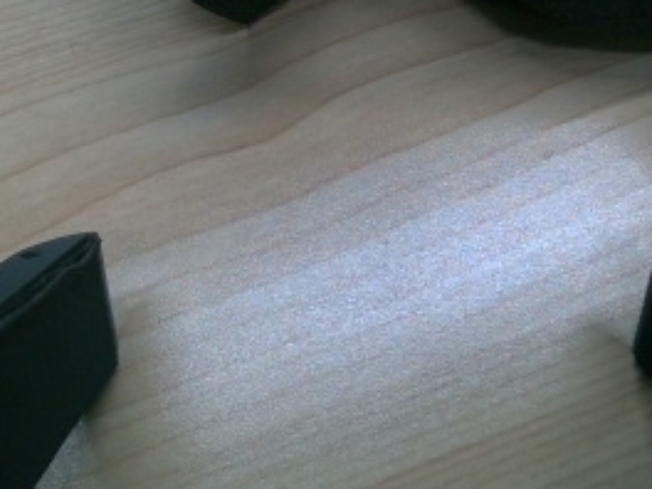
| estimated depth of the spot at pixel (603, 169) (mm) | 112 |
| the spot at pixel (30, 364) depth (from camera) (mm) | 66 |
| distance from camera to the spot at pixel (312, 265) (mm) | 104 |
